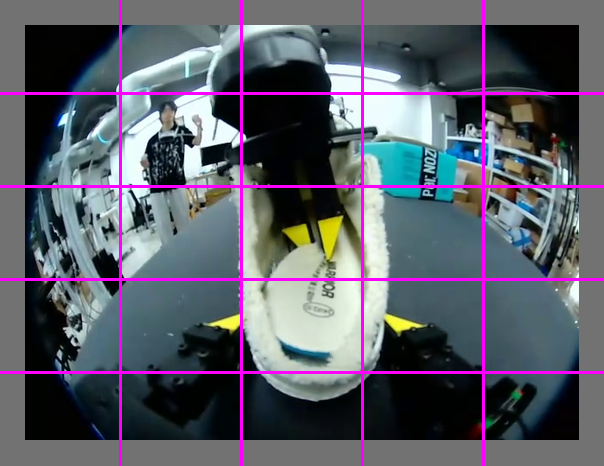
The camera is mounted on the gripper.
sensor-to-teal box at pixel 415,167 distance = 383 mm
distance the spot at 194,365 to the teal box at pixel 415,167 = 517 mm
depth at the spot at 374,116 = 2889 mm
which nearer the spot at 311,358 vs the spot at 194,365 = The spot at 194,365
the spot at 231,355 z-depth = 66 mm
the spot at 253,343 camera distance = 67 mm
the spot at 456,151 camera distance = 2185 mm
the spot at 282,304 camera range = 96 mm
